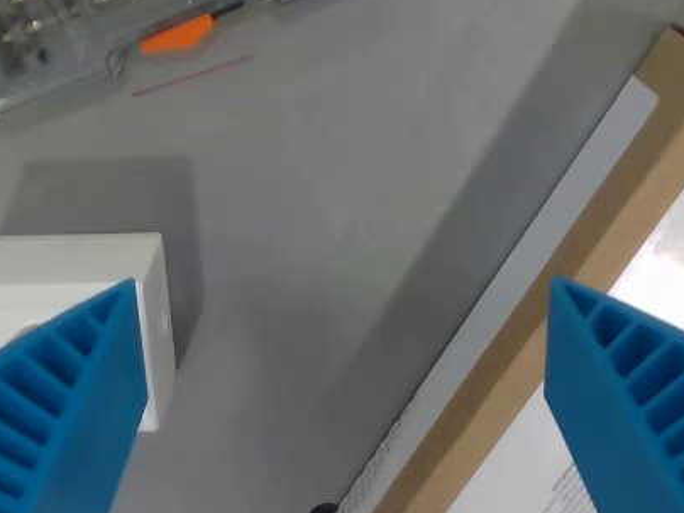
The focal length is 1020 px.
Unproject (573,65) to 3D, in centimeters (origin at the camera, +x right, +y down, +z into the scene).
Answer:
(8.3, -6.8, 37.2)

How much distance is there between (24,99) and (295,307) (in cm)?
12.7

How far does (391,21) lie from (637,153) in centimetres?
9.6

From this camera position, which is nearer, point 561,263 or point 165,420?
point 561,263

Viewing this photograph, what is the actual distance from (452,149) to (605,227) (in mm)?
72

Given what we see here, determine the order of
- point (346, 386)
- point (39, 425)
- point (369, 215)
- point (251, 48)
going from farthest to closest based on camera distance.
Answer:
point (346, 386), point (369, 215), point (251, 48), point (39, 425)

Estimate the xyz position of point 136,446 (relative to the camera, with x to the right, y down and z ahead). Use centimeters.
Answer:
(-8.7, 8.0, 43.1)

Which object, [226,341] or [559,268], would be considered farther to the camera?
[226,341]

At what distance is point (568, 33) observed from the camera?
36.7 cm

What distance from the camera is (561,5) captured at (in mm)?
363

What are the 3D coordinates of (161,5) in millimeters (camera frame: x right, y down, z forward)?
(-59, -82, 342)

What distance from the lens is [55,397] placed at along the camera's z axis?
123 millimetres

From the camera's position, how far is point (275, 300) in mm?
406

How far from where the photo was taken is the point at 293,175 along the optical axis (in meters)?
0.385

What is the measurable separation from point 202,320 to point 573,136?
16.0cm

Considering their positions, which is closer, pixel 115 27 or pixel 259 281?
pixel 115 27

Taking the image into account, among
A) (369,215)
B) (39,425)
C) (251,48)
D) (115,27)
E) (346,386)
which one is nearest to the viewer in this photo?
(39,425)

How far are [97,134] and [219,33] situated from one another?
0.193 ft

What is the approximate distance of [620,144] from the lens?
354 millimetres

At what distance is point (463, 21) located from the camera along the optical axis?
1.196 feet

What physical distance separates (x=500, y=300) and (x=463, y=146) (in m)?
0.059

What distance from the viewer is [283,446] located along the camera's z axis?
1.419ft

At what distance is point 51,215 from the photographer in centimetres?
38.9
